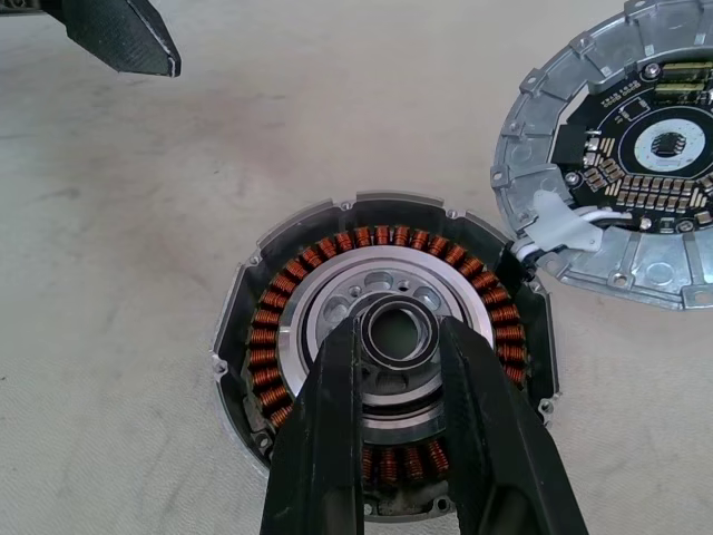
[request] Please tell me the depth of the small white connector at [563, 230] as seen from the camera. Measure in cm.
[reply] About 12.0cm
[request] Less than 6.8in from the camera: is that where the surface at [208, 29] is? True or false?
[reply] False
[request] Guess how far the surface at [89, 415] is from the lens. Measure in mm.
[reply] About 132mm
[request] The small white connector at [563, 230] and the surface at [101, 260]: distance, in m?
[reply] About 0.158m
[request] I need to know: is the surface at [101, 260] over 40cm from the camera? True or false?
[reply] False
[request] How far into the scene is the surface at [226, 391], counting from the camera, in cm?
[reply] About 11.4cm
